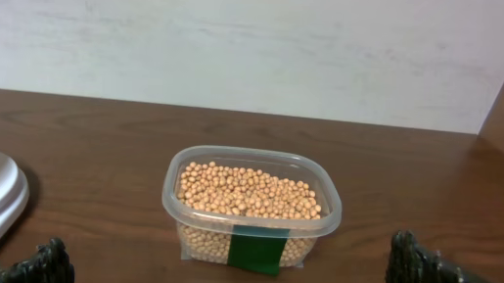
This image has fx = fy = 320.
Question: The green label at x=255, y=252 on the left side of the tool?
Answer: no

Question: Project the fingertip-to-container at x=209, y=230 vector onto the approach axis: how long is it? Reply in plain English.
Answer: Along the tool axis, the container at x=209, y=230 sits beyond the tool tip by 143 millimetres.

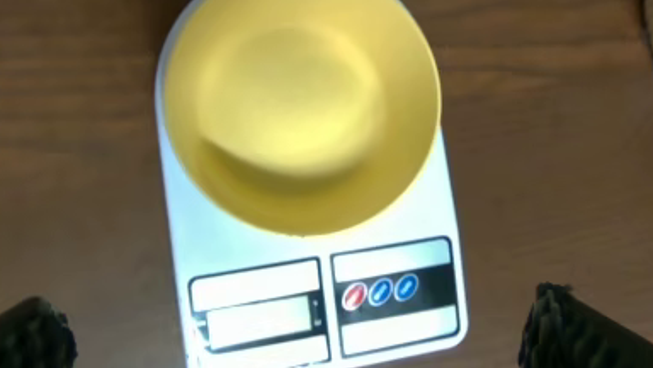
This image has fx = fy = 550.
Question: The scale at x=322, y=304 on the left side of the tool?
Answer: no

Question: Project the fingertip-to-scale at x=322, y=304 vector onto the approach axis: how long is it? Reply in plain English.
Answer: Along the tool axis, the scale at x=322, y=304 sits beyond the tool tip by 148 millimetres.

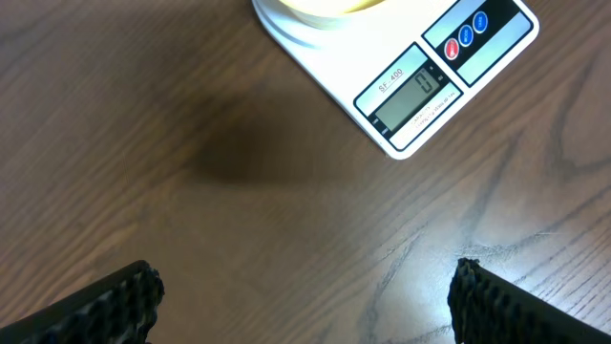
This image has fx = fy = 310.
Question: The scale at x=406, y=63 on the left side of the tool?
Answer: no

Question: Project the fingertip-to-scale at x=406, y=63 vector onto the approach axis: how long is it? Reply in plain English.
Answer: Along the tool axis, the scale at x=406, y=63 sits beyond the tool tip by 179 millimetres.

